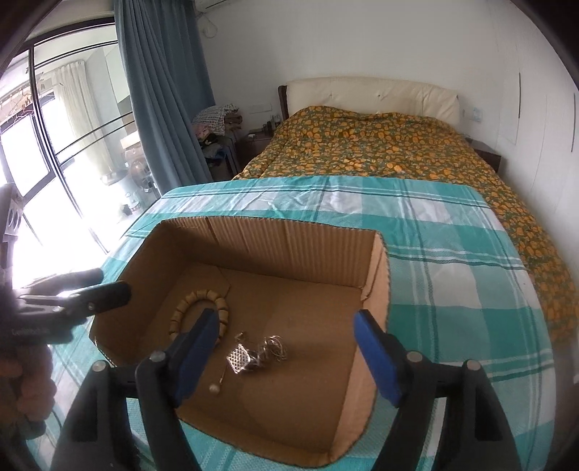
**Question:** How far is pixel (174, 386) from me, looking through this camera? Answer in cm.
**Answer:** 6.1

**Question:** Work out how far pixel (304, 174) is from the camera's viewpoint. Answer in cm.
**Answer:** 115.4

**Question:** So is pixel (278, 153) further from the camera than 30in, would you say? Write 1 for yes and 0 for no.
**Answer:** 1

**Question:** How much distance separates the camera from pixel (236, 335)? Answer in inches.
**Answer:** 9.2

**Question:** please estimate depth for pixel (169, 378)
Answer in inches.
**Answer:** 2.5

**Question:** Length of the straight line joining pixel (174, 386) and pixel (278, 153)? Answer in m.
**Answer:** 1.595

